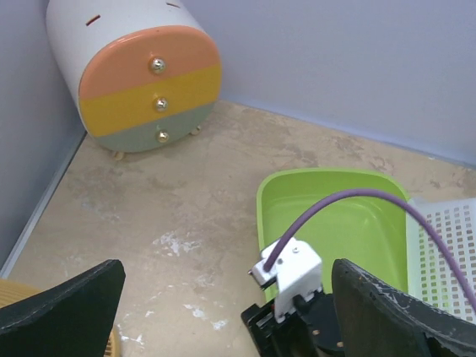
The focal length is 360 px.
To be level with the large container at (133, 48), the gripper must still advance 38.1cm.
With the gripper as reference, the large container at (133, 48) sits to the left.
